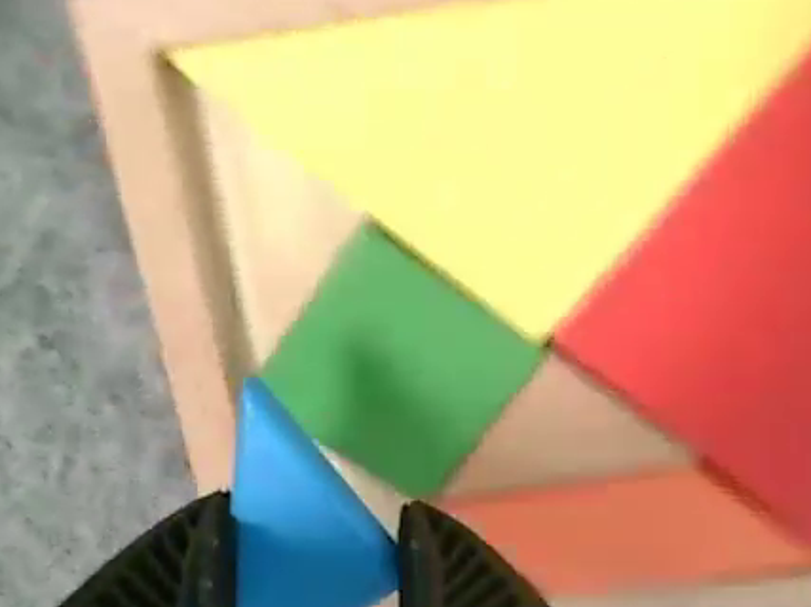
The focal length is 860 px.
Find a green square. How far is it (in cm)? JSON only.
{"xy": [392, 365], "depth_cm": 14.4}
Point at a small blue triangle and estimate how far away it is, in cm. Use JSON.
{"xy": [291, 579], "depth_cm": 11.9}
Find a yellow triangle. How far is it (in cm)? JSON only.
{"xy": [527, 129], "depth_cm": 12.8}
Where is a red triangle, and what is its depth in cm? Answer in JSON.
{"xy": [753, 315], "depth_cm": 13.8}
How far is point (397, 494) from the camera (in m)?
0.160
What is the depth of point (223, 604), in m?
0.111
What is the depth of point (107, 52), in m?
0.120
